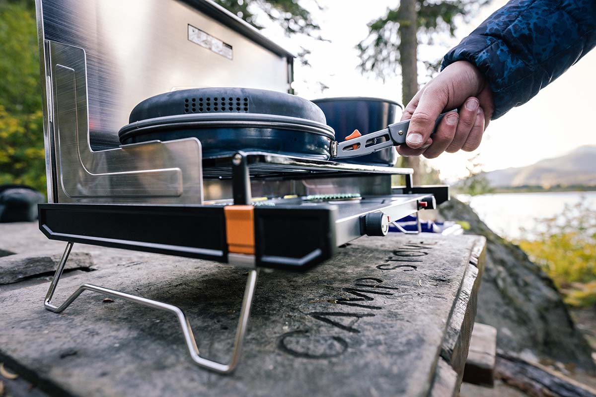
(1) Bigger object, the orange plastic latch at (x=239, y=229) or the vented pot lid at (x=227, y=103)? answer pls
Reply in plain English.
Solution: The vented pot lid is bigger.
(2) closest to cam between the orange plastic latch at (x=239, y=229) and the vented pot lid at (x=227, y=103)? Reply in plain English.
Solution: The orange plastic latch is in front.
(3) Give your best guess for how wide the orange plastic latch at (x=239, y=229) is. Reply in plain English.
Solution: Probably around 2.2 centimetres.
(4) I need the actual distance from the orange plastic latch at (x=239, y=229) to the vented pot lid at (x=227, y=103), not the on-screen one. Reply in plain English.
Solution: Best guess: 15.6 centimetres.
